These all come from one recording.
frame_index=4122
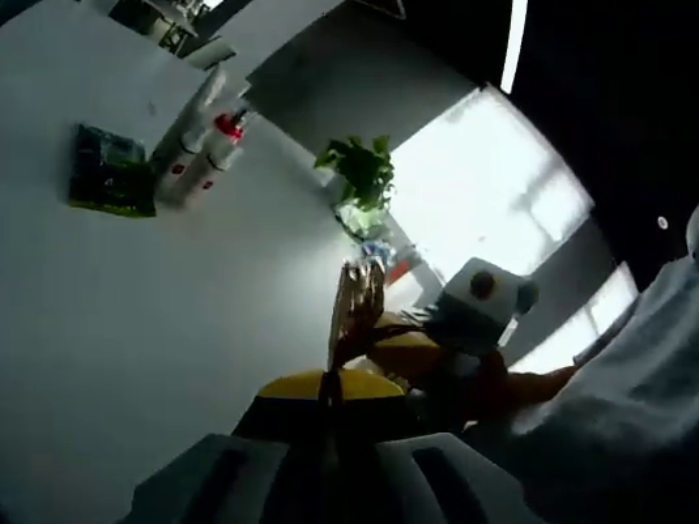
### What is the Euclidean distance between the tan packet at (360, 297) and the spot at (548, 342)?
About 9.4 feet.

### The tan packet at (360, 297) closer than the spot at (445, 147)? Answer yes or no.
Yes.

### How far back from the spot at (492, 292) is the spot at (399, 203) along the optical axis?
Approximately 7.8 feet.

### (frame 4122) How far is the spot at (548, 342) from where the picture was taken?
About 6.9 feet.

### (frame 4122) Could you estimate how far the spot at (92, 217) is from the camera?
Its depth is about 0.6 feet.

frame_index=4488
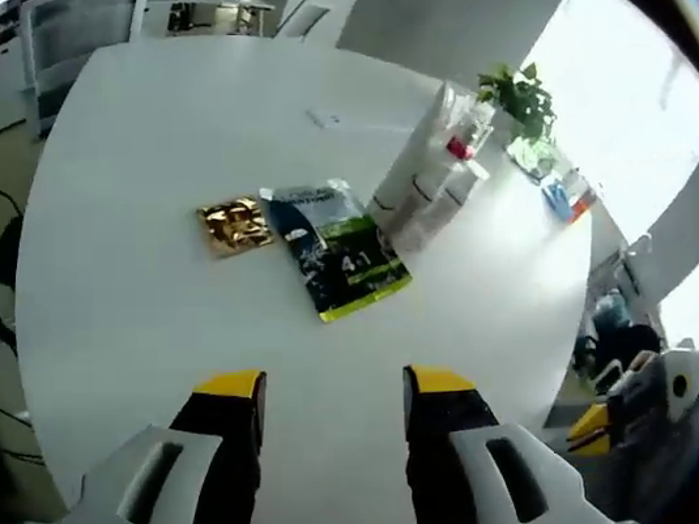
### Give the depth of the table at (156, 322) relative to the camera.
The camera is 0.6 feet from the table at (156, 322).

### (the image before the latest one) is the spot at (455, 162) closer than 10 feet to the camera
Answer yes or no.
Yes.

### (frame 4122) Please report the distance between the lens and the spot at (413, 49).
Close to 8.0 feet.

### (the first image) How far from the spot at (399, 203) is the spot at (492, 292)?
Straight line: 8.1 feet.

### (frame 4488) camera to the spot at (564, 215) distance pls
Estimated at 2.5 feet.

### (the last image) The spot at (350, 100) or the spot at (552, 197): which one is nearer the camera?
Pretty sure it's the spot at (350, 100).

